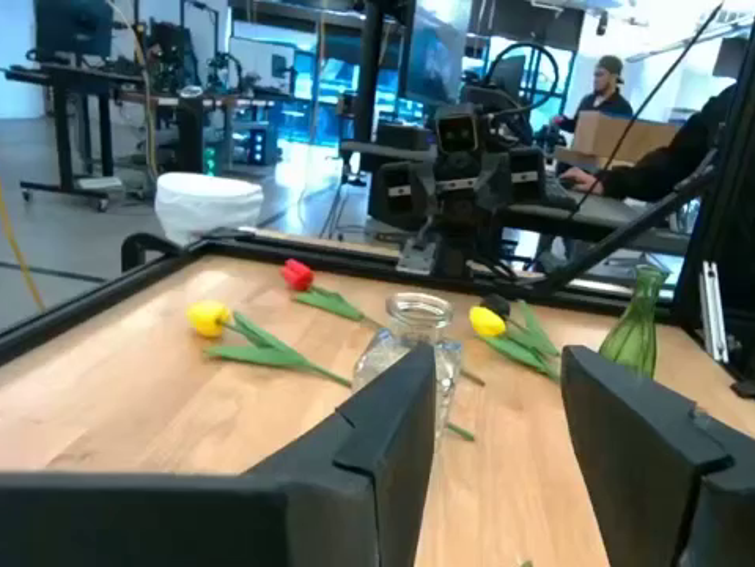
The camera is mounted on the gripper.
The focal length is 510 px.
Find the left/right offset of the vase seen at x=419, y=312 relative to the tips of the gripper.
(A) 3.3 cm right
(B) 3.3 cm left
B
How far ahead along the tool axis is the vase seen at x=419, y=312 from the TCP?
(A) 34.9 cm
(B) 55.7 cm
(C) 21.9 cm
C
